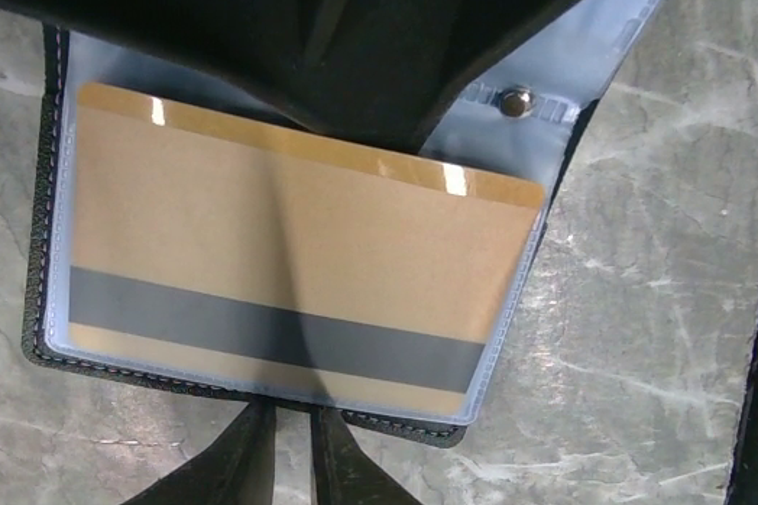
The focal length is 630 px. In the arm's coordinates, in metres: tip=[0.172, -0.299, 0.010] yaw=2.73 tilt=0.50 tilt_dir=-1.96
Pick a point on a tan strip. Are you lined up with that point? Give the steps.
Tan strip: pixel (363, 391)
Where the gripper would land: (293, 405)
Gap right in the picture ≈ 0.016 m
Gap up in the picture ≈ 0.010 m
Picture right, in the arm's axes = (cos(yaw), sin(yaw)) = (cos(2.73), sin(2.73)) = (-0.916, 0.400)
Picture up, in the arm's axes = (-sin(yaw), cos(yaw)) = (-0.400, -0.916)
Move = gap right × picture right + gap up × picture up = 0.016 × (-0.916, 0.400) + 0.010 × (-0.400, -0.916) = (-0.019, -0.003) m
New position = tip + move = (0.172, -0.299) + (-0.019, -0.003) = (0.153, -0.302) m
Length of the move = √((-0.019)² + (-0.003)²) = 0.019 m
Lined up (within 0.02 m)? 0.019 < 0.02, so yes
